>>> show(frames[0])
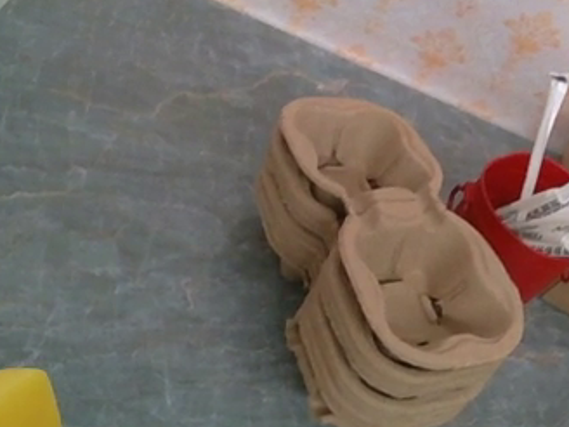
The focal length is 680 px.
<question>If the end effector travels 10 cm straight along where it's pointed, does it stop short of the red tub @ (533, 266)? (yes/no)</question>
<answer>yes</answer>
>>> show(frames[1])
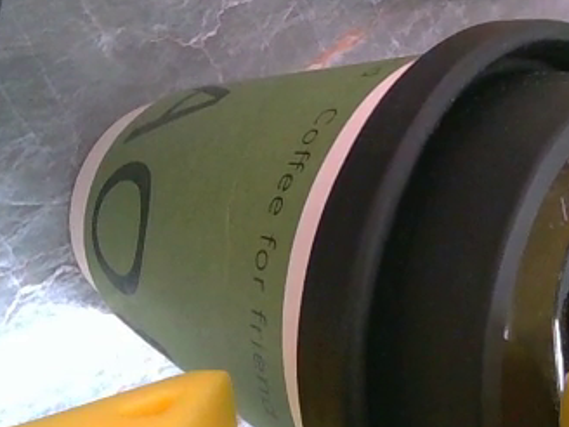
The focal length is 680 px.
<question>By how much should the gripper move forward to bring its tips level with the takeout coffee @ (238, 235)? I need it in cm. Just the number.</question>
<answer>1.7</answer>
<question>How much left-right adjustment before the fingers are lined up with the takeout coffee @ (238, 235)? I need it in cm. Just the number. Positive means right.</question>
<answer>-2.3</answer>
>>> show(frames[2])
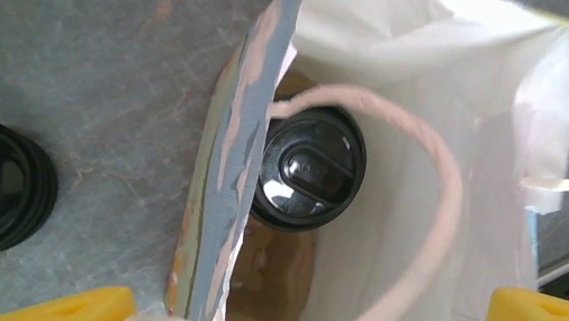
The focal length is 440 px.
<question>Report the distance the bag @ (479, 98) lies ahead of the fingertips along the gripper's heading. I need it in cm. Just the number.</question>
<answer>13.5</answer>
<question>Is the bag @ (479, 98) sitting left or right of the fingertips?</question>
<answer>right</answer>
